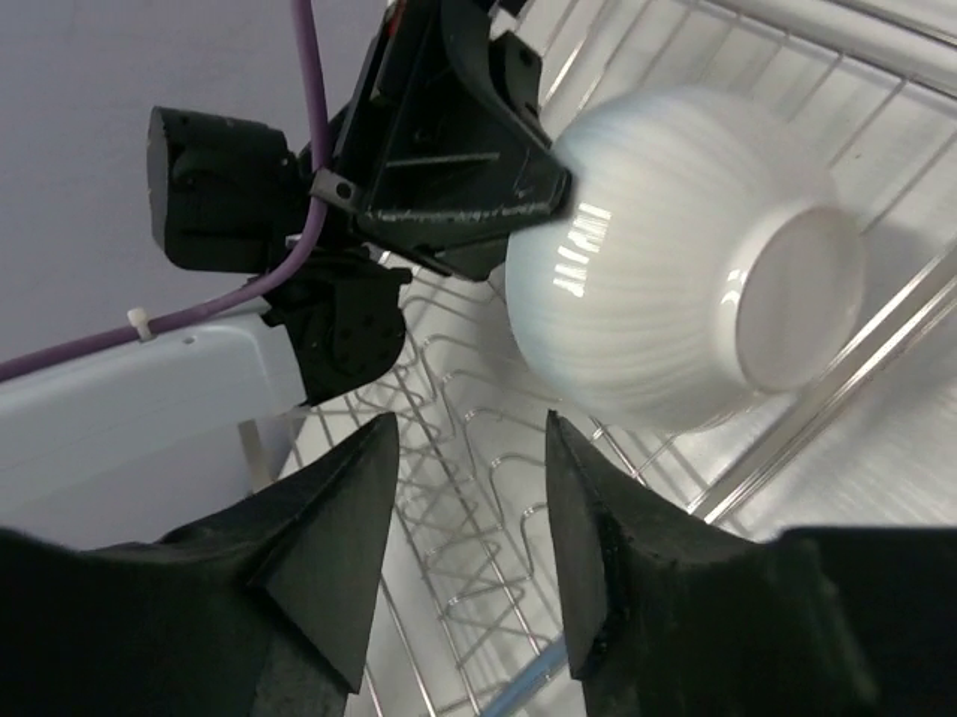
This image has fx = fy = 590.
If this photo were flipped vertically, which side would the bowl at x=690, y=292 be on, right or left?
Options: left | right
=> right
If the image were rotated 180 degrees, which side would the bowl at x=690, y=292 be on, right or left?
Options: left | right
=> left
